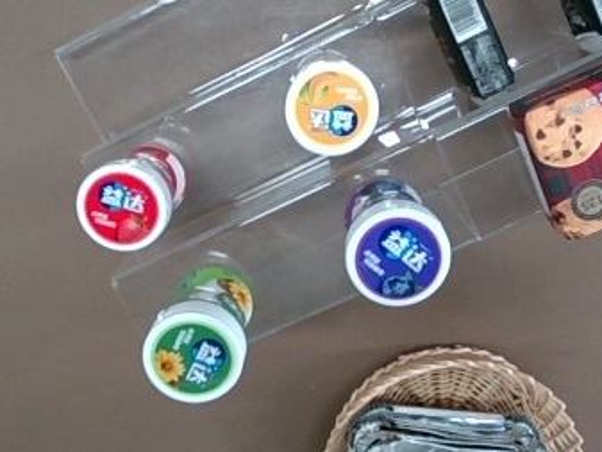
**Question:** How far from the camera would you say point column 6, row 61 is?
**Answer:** Somewhere near 56.6cm.

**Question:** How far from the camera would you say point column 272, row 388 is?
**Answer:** Somewhere near 62.7cm.

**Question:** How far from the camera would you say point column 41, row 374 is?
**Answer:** Somewhere near 63.2cm.

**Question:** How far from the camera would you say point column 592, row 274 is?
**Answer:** Somewhere near 59.3cm.

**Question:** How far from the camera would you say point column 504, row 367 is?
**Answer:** Somewhere near 58.2cm.

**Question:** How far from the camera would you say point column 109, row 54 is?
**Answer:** Somewhere near 55.5cm.

